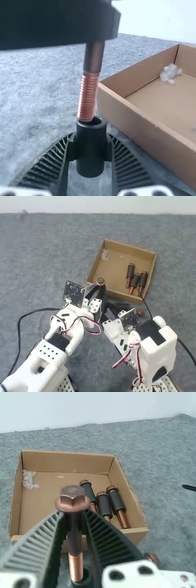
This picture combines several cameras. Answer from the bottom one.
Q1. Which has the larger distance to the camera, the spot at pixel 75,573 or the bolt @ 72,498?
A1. The spot at pixel 75,573, I'd say.

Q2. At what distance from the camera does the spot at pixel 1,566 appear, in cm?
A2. Its depth is about 7.7 cm.

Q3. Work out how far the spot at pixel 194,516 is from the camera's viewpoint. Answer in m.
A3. It's roughly 0.302 m from the lens.

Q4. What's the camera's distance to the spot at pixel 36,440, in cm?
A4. Close to 39.4 cm.

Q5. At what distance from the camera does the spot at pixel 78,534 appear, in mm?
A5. Estimated at 120 mm.

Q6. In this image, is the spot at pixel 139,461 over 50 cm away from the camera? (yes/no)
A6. No.

